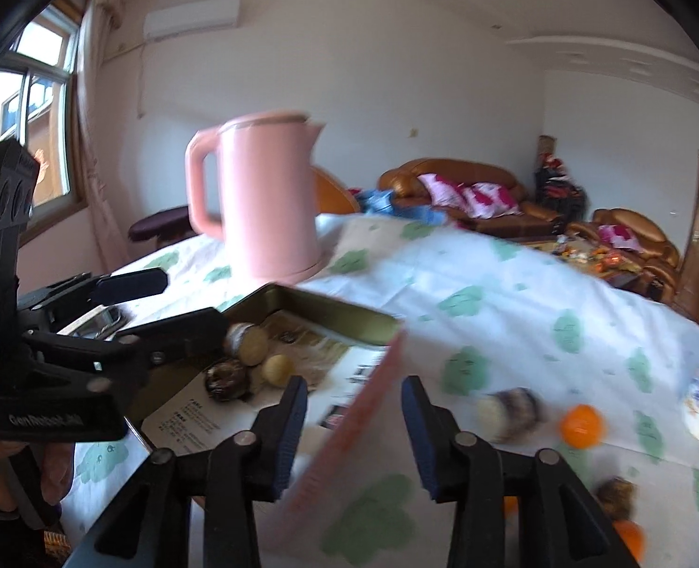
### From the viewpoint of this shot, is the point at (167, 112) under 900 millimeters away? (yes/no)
No

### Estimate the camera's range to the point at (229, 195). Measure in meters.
The depth is 0.349 meters.

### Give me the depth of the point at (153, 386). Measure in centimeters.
Approximately 18.4 centimeters.

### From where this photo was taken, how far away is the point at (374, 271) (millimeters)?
The point at (374, 271) sits about 409 millimeters away.

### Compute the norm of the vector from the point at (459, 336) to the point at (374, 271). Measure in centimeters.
Somewhere around 16.5 centimeters.

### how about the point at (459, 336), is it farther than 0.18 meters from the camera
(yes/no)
Yes

